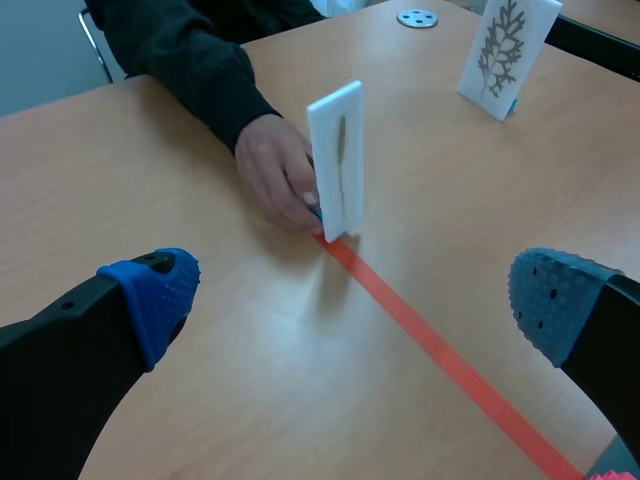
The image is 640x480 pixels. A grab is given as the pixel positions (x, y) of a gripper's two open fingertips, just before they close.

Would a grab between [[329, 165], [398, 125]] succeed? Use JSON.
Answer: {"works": false, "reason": "misses"}

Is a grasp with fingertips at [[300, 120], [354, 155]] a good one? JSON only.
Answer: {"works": true}

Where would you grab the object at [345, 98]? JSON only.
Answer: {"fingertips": [[295, 159], [375, 111]]}

